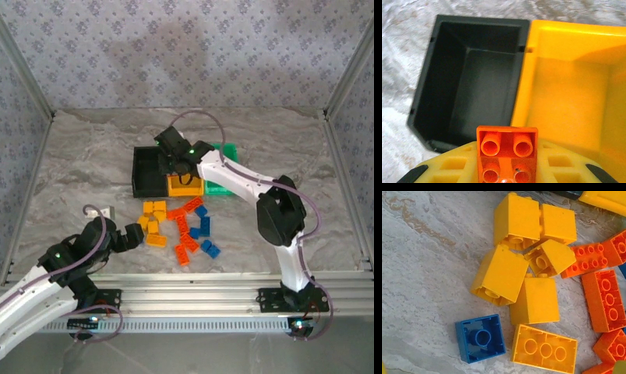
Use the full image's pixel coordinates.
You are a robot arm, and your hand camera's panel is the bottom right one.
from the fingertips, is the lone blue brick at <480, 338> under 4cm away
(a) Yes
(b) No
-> (b) No
